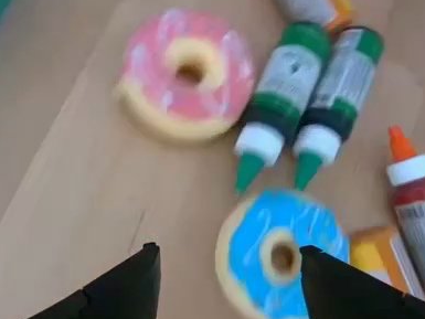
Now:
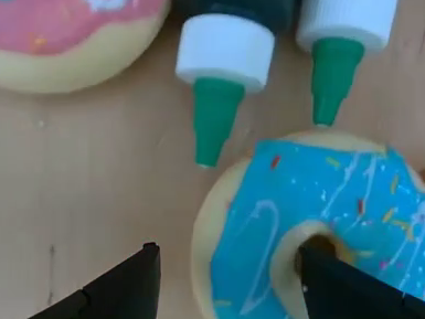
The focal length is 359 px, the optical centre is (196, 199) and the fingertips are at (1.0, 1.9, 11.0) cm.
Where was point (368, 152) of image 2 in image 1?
[316, 205]
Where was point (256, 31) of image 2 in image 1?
[275, 138]
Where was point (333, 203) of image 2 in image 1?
[296, 222]
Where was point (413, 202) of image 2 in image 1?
[334, 233]
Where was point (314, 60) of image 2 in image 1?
[298, 161]
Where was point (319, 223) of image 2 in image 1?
[288, 231]
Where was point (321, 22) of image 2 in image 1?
[305, 144]
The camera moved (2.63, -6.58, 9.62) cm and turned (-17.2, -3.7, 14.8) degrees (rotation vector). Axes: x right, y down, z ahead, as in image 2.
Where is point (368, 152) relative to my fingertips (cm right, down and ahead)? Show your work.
In image 1: (316, 205)
Lens distortion: small
With the camera's turn undone = (316, 205) rotated by (17.2, 3.7, -14.8) degrees = (333, 57)
Parallax in y = 57 - 152 = -95 px
Pixels from centre = 57 - 199 = -142 px
Depth = (focal length * move down - pixels from centre * move ahead) / parallax = (359 * (-6.58) - (-142) * 9.62) / (-95) = (-2362.22 - (-1366.04)) / (-95) = -996.18 / (-95) = 10.5 cm
Right of the camera = (x - centre x) * depth / focal length = (368 - 196) * 10.5 / 359 = 5.0 cm
Down from the camera = (y - centre y) * depth / focal length = (152 - 199) * 10.5 / 359 = -1.4 cm
Offset = (right, down, depth) - fingertips = (5.0, -1.4, 10.5) - (1.0, 1.9, 11.0) = (4.0, -3.3, -0.5) cm
Is that point where the fingertips would close? no
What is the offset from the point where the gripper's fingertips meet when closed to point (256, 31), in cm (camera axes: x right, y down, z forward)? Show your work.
In image 1: (275, 138)
Lens distortion: small
With the camera's turn undone = (275, 138) rotated by (17.2, 3.7, -14.8) degrees = (274, -9)
Parallax in y = -9 - 31 = -40 px
Pixels from centre = -9 - 199 = -208 px
Depth = (focal length * move down - pixels from centre * move ahead) / parallax = (359 * (-6.58) - (-208) * 9.62) / (-40) = (-2362.22 - (-2000.96)) / (-40) = -361.26 / (-40) = 9.0 cm
Right of the camera = (x - centre x) * depth / focal length = (256 - 196) * 9.0 / 359 = 1.5 cm
Down from the camera = (y - centre y) * depth / focal length = (31 - 199) * 9.0 / 359 = -4.2 cm
Offset = (right, down, depth) - fingertips = (1.5, -4.2, 9.0) - (1.0, 1.9, 11.0) = (0.5, -6.1, -2.0) cm
Is that point where the fingertips would close? no
